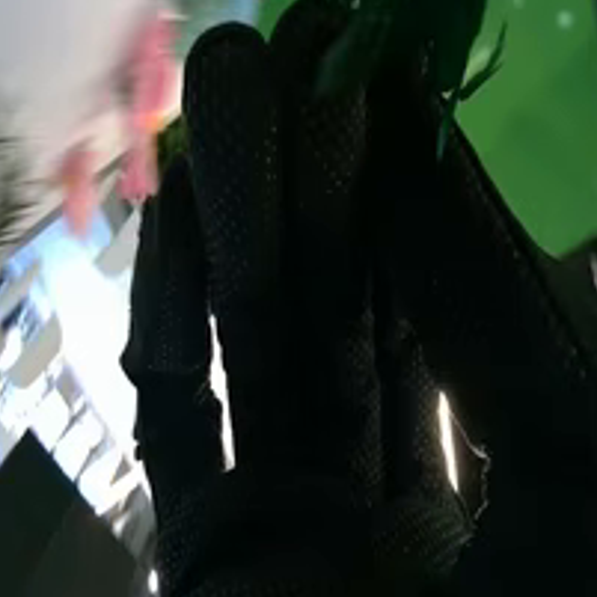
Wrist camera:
the spot at pixel (155,46) camera range (meters)	0.225
range to the spot at pixel (60,482) (meters)	0.847
the spot at pixel (144,90) camera range (meters)	0.231
camera-to-spot at pixel (78,164) distance (meters)	0.260
the spot at pixel (19,506) vs the spot at pixel (102,271) farther	spot at pixel (102,271)
the spot at pixel (31,562) depth (meters)	0.765
